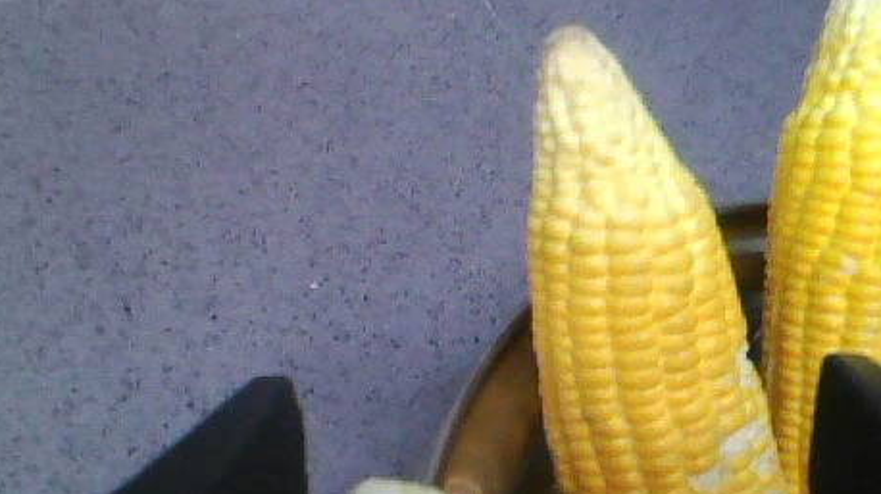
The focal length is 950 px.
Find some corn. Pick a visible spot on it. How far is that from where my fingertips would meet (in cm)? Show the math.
Where the fingertips would meet: at (560, 427), depth ≈ 12.0 cm
Corn: at (654, 402), depth ≈ 18.2 cm
Forward = object depth - fingertip depth = 18.2 - 12.0 = 6.2 cm
Right of the fingertips ≈ 1.8 cm
Down from the fingertips ≈ 1.1 cm
Distance = sqrt(forward^2 + right^2 + down^2) = sqrt(6.2^2 + 1.8^2 + 1.1^2) = 6.5 cm
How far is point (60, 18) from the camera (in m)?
0.444
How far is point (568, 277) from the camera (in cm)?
18.2
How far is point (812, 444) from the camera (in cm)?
12.2
